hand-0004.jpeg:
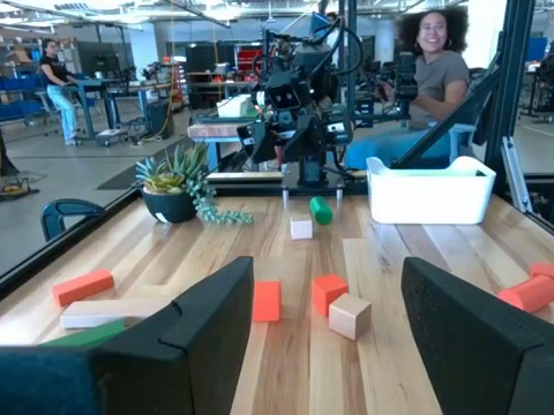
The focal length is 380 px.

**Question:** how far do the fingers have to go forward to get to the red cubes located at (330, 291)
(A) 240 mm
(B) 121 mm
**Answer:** (A) 240 mm

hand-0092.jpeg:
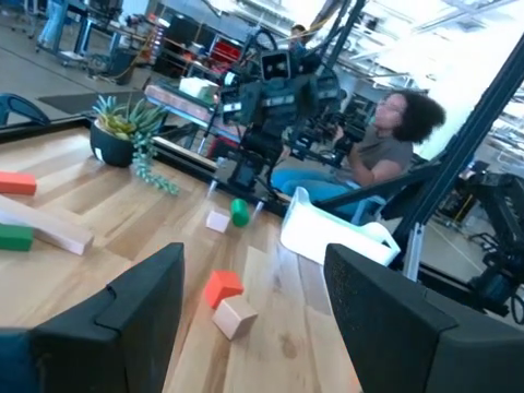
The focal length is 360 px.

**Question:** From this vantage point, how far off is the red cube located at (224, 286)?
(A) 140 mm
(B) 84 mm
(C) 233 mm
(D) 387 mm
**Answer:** (D) 387 mm

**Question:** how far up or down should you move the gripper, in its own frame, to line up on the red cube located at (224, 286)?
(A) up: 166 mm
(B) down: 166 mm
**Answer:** (B) down: 166 mm

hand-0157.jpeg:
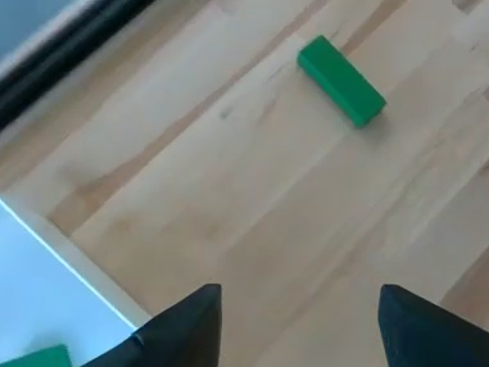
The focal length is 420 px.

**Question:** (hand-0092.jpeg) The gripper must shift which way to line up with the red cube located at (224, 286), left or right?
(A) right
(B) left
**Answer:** (B) left

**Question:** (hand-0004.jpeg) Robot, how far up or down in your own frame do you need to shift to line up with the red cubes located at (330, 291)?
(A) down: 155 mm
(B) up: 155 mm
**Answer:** (A) down: 155 mm

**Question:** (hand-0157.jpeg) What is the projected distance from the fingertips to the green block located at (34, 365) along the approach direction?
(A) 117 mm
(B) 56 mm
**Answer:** (A) 117 mm

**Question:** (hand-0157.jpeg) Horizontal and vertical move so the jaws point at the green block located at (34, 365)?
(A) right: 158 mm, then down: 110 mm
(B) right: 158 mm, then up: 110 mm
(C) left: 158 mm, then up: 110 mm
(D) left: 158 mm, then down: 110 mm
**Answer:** (D) left: 158 mm, then down: 110 mm

